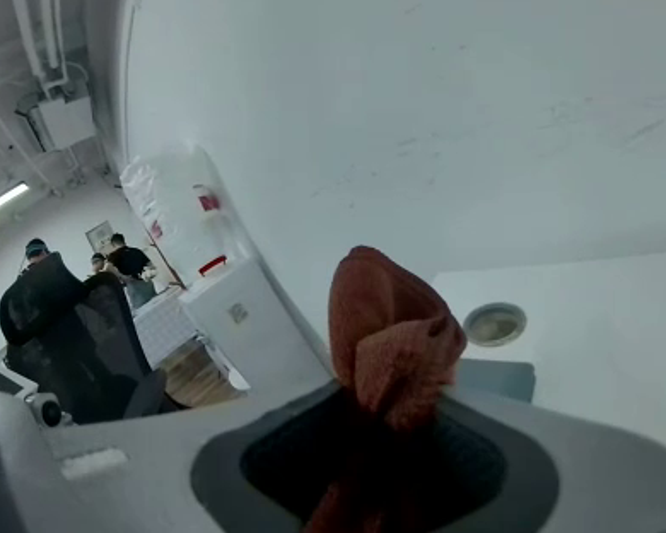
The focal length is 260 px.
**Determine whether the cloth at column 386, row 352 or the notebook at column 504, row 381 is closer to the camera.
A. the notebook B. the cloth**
B

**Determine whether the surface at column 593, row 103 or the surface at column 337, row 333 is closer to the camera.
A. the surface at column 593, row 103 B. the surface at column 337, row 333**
B

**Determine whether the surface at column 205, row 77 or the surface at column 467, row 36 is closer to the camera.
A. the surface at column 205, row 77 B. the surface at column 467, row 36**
B

